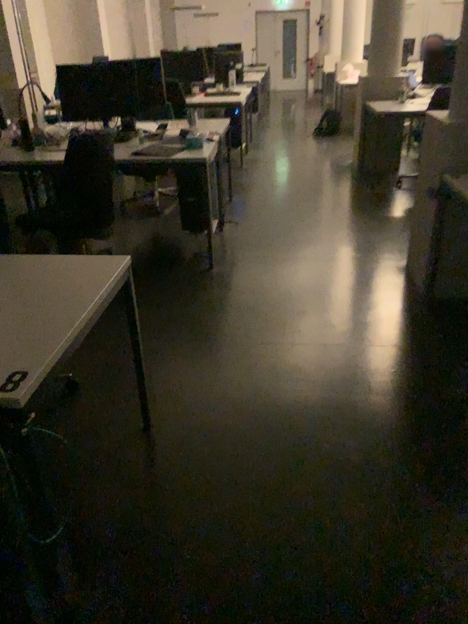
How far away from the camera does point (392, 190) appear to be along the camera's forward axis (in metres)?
4.78

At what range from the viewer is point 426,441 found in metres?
1.96

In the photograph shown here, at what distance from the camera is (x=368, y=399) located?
219 cm

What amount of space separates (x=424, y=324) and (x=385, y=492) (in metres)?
1.21

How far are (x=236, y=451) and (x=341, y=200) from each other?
3.31 metres

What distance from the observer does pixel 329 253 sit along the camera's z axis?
3.64 metres

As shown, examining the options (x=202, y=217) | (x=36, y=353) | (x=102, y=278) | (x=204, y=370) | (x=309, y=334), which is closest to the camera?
(x=36, y=353)

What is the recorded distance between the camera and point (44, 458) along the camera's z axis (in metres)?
1.18

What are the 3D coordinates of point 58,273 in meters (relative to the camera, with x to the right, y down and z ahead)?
(-0.56, -0.10, 1.67)

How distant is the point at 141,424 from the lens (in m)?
2.11

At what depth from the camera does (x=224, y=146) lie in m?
3.92

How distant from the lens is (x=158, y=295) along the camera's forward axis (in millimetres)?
3160

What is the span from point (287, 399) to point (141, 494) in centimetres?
74

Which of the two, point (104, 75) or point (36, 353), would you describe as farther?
point (104, 75)

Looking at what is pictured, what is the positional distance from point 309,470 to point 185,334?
1.12 metres

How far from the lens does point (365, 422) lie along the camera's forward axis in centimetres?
207

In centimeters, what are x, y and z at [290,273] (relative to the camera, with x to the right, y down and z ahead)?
(37, -21, 338)

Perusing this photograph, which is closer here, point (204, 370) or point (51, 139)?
point (204, 370)

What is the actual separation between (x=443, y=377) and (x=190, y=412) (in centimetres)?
113

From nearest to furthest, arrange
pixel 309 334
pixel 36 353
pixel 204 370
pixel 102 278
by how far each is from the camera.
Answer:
pixel 36 353, pixel 102 278, pixel 204 370, pixel 309 334

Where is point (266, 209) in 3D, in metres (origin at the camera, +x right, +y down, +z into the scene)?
(0.29, -0.84, 4.55)

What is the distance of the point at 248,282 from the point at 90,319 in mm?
1949

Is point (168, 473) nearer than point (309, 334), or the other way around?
point (168, 473)
